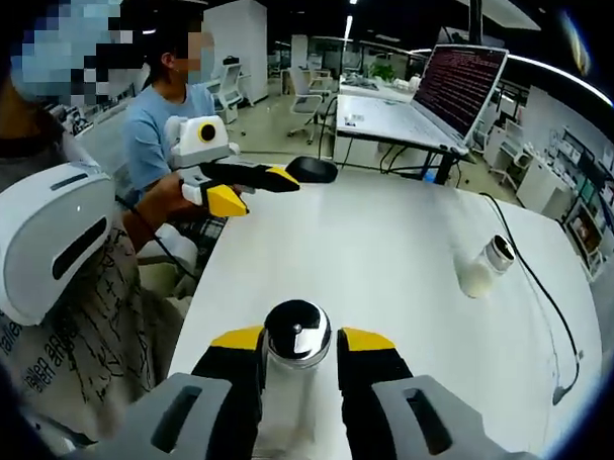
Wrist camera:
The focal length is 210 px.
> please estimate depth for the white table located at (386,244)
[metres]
0.311
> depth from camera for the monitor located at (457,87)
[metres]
0.310
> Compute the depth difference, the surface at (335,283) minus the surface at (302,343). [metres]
0.140
